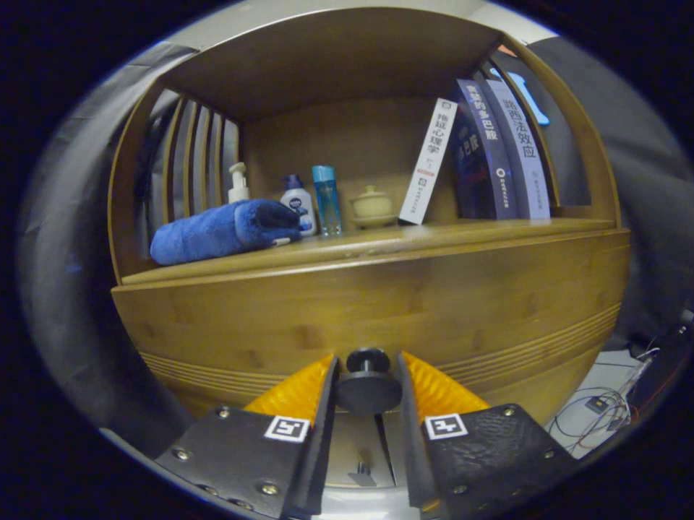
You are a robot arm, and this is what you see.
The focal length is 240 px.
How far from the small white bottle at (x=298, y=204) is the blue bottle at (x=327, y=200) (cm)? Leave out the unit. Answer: 5.7
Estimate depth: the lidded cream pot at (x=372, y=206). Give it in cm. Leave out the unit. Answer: 36.6
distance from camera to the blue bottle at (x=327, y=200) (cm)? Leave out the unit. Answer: 40.3
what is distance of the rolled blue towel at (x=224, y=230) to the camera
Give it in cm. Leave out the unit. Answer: 20.9
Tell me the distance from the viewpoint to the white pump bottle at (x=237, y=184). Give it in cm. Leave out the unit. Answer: 39.7
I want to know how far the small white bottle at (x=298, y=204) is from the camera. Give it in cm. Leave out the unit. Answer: 42.1
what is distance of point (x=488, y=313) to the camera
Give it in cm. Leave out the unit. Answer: 12.9
